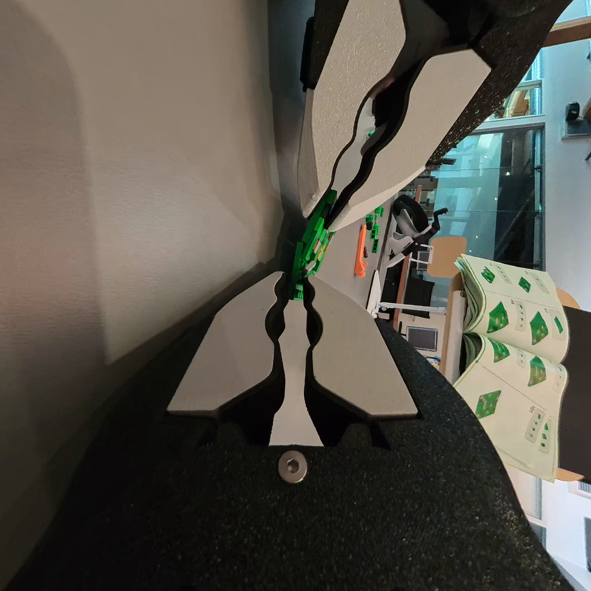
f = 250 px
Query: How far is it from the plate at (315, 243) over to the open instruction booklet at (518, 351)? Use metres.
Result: 0.471 metres.
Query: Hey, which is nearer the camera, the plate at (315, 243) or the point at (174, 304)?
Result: The point at (174, 304).
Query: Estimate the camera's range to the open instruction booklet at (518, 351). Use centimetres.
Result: 41.4 centimetres.
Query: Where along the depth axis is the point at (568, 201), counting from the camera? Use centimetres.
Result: 365.3 centimetres.
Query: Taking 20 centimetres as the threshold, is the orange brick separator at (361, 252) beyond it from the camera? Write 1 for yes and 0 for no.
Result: 1
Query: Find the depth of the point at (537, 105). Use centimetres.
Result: 445.6 centimetres.
